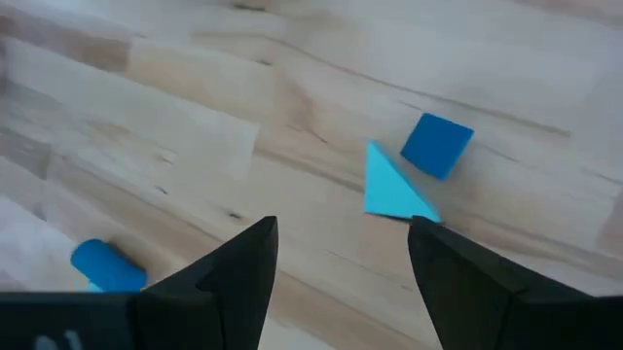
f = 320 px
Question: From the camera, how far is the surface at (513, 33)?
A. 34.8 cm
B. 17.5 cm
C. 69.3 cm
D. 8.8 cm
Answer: B. 17.5 cm

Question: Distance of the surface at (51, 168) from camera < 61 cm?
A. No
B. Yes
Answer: B. Yes

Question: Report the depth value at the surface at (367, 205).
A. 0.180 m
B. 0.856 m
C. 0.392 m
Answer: A. 0.180 m

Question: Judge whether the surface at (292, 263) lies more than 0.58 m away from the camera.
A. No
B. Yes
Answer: A. No

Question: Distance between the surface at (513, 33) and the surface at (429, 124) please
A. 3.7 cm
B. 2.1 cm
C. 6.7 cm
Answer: C. 6.7 cm

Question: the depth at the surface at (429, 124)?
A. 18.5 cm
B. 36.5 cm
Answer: A. 18.5 cm

